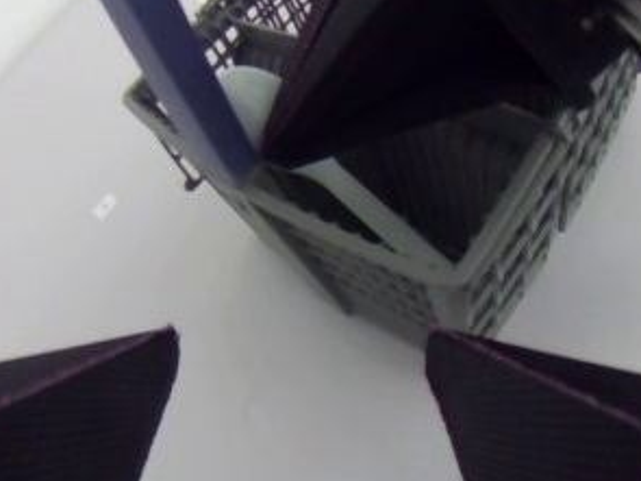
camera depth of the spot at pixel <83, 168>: 0.361 meters
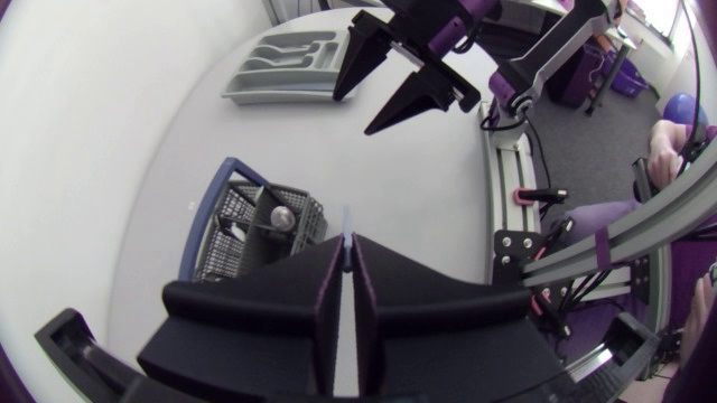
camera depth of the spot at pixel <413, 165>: 0.461 meters
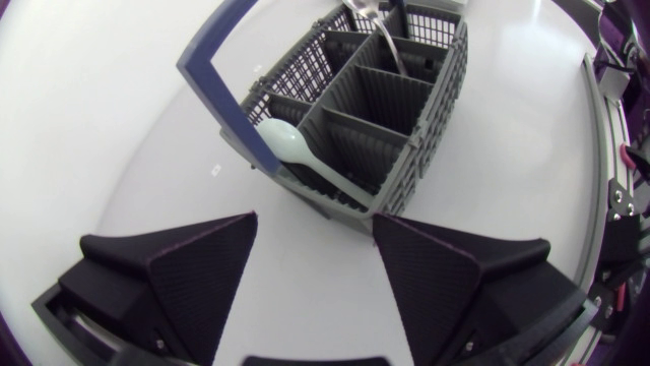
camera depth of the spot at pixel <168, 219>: 0.344 meters
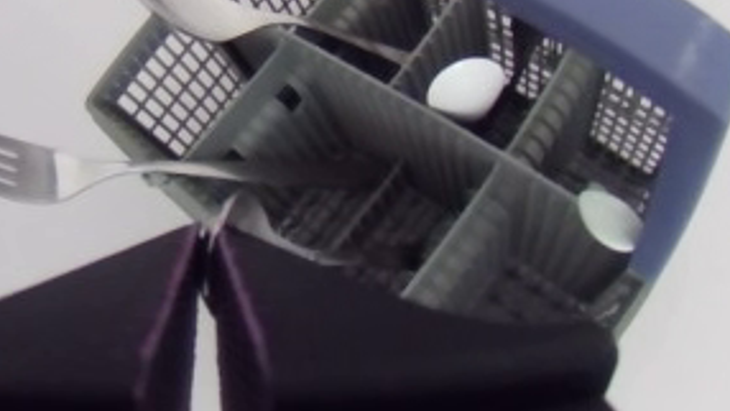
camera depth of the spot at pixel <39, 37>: 0.431 meters
